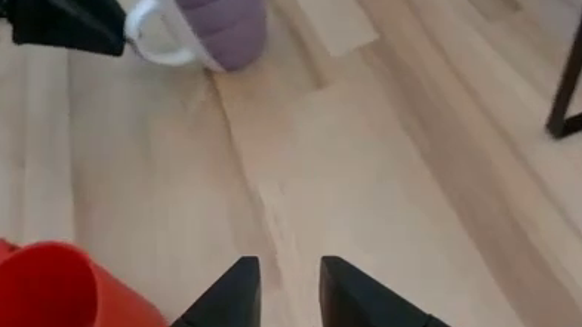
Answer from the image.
1. Should the robot move its gripper left or right to line up with the red cup at [52, 320]?
left
2. Is the hand placed to the right of the handle at [147, 6]?
Yes.
3. What's the vertical direction in the image for the gripper to approach the red cup at [52, 320]?
down
4. which way does the red cup at [52, 320] move in the image to get to the handle at [147, 6], up or down?
up
